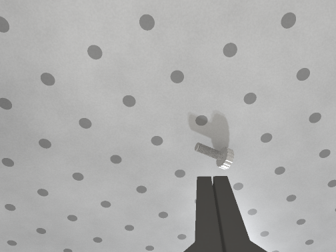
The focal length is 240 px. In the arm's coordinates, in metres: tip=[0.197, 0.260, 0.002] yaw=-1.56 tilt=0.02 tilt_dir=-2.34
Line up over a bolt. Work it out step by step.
Bolt: at (221, 156)
Spot straight below the gripper: (201, 135)
Gap right in the image: about 0.011 m
Gap up in the image: about -0.009 m
Image right, in the arm's axes = (cos(yaw), sin(yaw)) = (cos(-1.56), sin(-1.56)) = (0.011, -1.000)
Image up, in the arm's axes = (-sin(yaw), cos(yaw)) = (1.000, 0.011)
Move = gap right * image right + gap up * image up = 0.011 * (0.011, -1.000) + (-0.009) * (1.000, 0.011) = (-0.009, -0.011) m
New position = tip + move = (0.197, 0.260) + (-0.009, -0.011) = (0.188, 0.249) m
Length of the move = sqrt((-0.009)^2 + (-0.011)^2) = 0.014 m
Lined up to begin with (within 0.02 m)? 0.014 < 0.02, so yes
